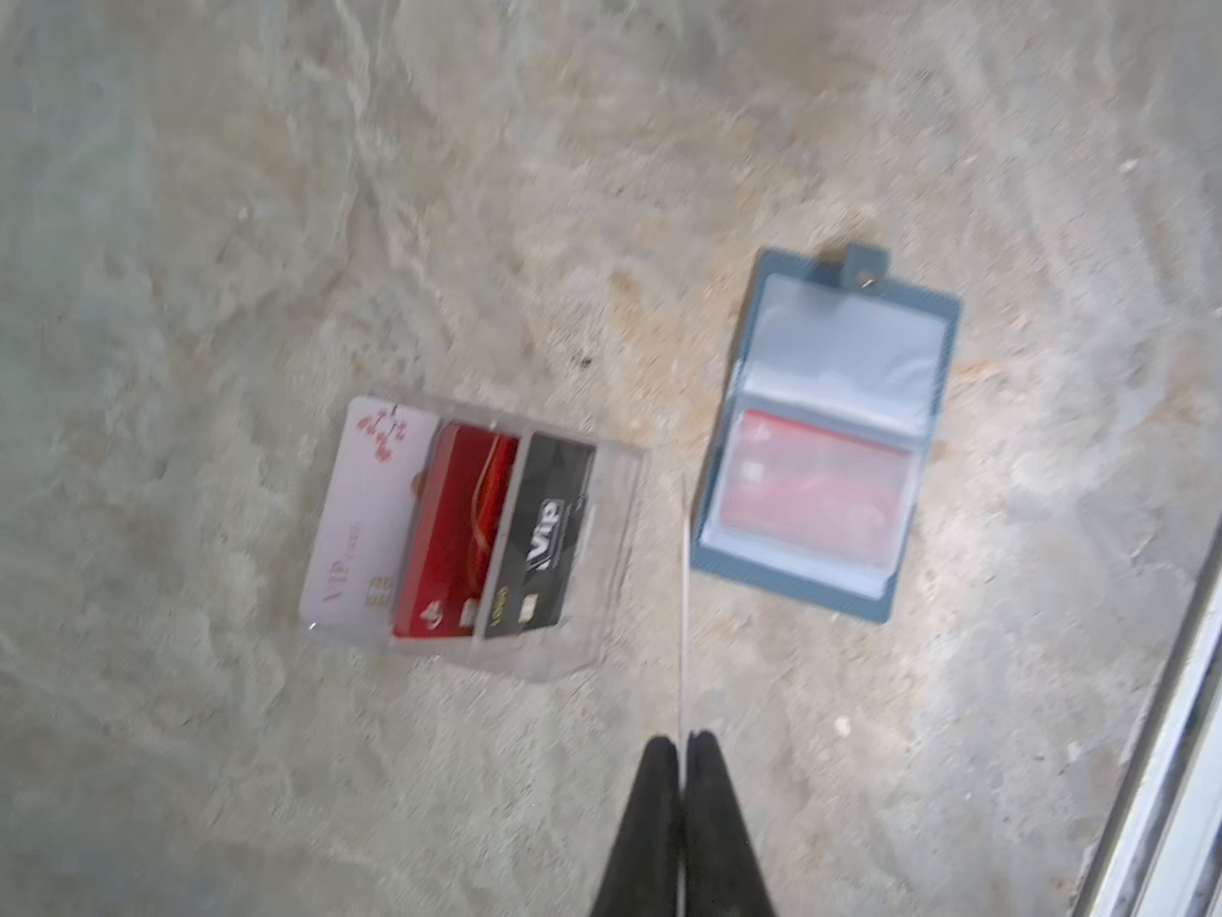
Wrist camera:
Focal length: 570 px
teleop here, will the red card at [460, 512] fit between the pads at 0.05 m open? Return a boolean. true
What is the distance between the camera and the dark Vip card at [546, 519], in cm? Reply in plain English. Measured from the camera, the dark Vip card at [546, 519] is 26.8 cm away.
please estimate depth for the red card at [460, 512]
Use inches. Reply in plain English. From where the picture was taken, the red card at [460, 512] is about 9.8 in away.
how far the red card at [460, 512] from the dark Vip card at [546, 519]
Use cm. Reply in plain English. Straight-line distance, the red card at [460, 512] to the dark Vip card at [546, 519]: 3.8 cm.
